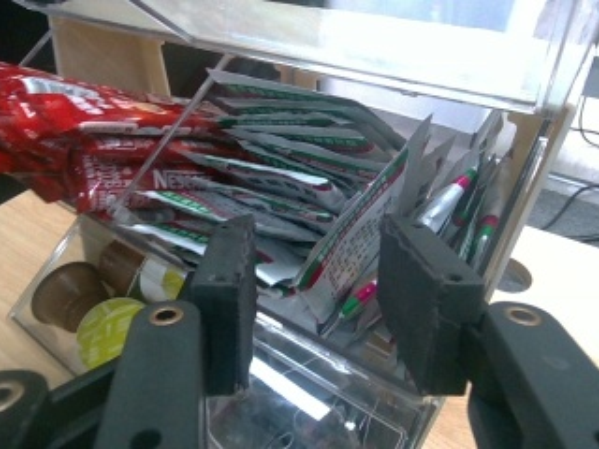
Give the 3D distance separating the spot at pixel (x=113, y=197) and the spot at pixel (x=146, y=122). Straight line: 0.033 metres.
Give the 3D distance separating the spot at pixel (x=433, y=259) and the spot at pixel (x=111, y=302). Straight line: 0.241 metres.
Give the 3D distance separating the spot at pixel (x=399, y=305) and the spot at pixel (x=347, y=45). Straight line: 0.110 metres.
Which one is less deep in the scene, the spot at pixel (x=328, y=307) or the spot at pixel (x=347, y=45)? The closer one is the spot at pixel (x=328, y=307).
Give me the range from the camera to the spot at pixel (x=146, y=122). That's 0.159 metres.
